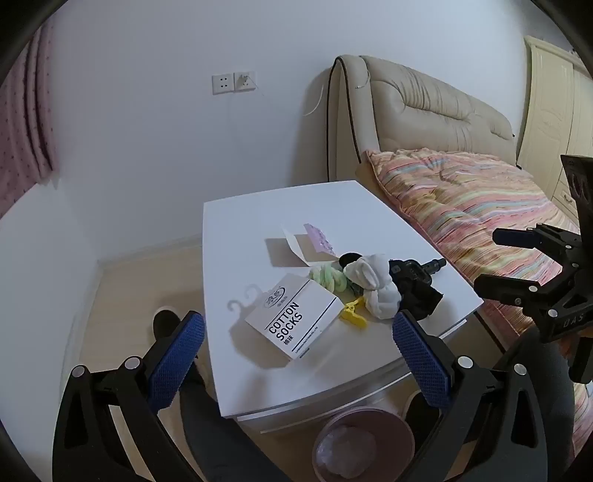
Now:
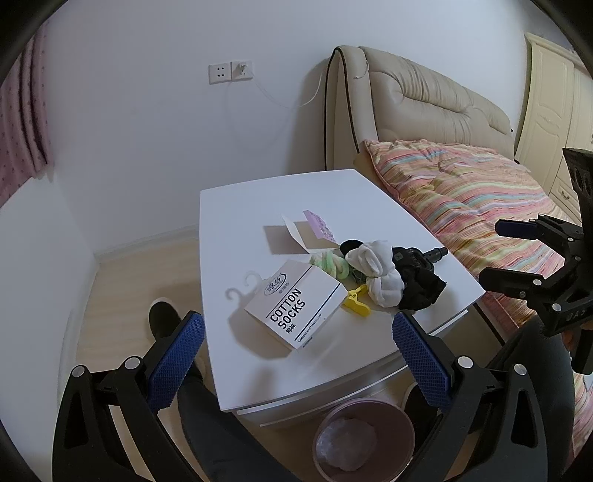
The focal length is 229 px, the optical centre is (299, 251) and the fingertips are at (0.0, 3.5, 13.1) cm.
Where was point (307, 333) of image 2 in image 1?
[304, 345]
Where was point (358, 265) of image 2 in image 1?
[355, 278]
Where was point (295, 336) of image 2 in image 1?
[292, 347]
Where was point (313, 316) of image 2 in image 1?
[310, 328]
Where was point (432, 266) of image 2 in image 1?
[430, 277]
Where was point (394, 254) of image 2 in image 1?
[392, 267]
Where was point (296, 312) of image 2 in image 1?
[293, 325]
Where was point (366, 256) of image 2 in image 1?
[363, 270]
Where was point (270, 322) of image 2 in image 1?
[269, 334]
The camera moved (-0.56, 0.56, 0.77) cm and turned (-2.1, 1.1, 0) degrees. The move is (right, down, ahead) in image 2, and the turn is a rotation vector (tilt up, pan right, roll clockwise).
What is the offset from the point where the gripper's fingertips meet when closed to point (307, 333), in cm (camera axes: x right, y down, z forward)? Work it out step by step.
In image 1: (304, 345)
Lens distortion: small
Corrected for the turn = (304, 345) rotated by (2.1, -1.1, 0) degrees = (300, 335)
Parallax in x = 300 − 307 = -7 px, too small to triangulate
Depth ≈ 16.4 cm
Right of the camera ≈ 0.7 cm
Down from the camera ≈ 6.2 cm
Offset = (right, down, depth) − fingertips = (0.7, 6.2, 16.4) − (0.0, 3.5, 13.1) = (0.7, 2.7, 3.3) cm
Would closing now pinch that exact spot? no
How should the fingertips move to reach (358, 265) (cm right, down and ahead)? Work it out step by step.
In image 1: (355, 278)
Lens distortion: small
Corrected for the turn = (355, 278) rotated by (2.1, -1.1, 0) degrees = (350, 269)
Parallax in x = 350 − 358 = -8 px, too small to triangulate
Depth ≈ 22.8 cm
Right of the camera = (x − centre x) × depth / focal length = (358 − 299) × 22.8 / 229 = 5.9 cm
Down from the camera = (y − centre y) × depth / focal length = (265 − 251) × 22.8 / 229 = 1.4 cm
Offset = (right, down, depth) − fingertips = (5.9, 1.4, 22.8) − (0.0, 3.5, 13.1) = (5.9, -2.1, 9.7) cm
Would closing now pinch that exact spot? no
